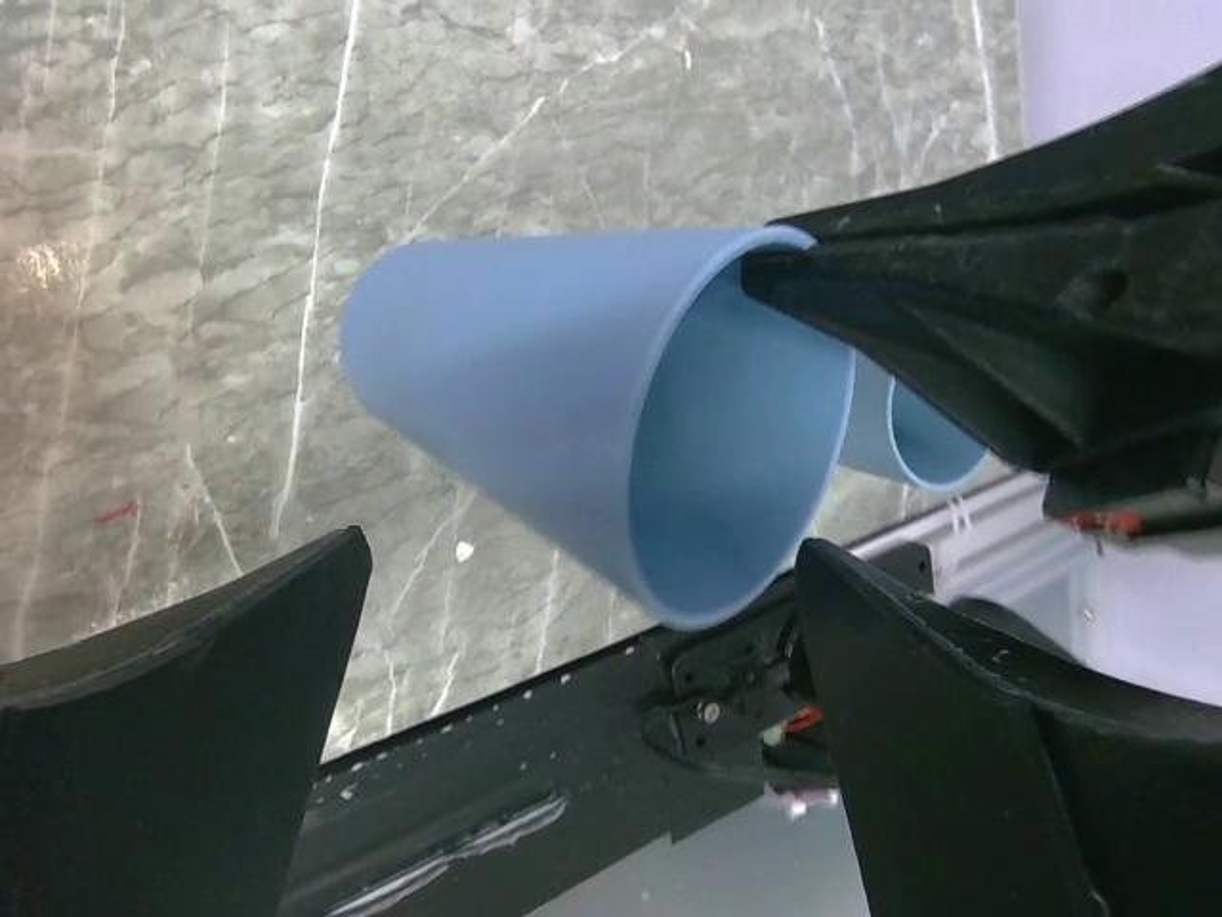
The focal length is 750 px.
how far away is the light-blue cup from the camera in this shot Approximately 0.145 metres.
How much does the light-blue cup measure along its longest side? Approximately 0.115 metres.
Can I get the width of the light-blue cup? Approximately 0.075 metres.
